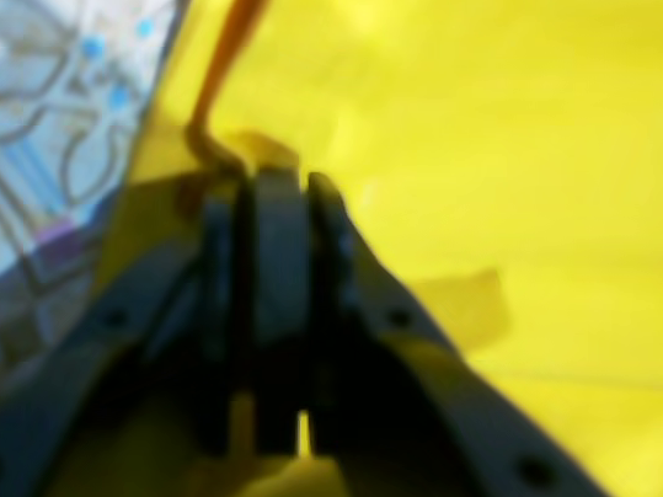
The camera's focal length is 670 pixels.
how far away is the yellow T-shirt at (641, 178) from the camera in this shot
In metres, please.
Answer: 0.148
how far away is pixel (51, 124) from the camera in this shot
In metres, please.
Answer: 0.104
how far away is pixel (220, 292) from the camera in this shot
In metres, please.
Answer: 0.093
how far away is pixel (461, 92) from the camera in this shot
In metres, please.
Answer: 0.127
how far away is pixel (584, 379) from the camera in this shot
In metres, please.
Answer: 0.156
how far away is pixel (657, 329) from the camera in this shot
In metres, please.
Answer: 0.160
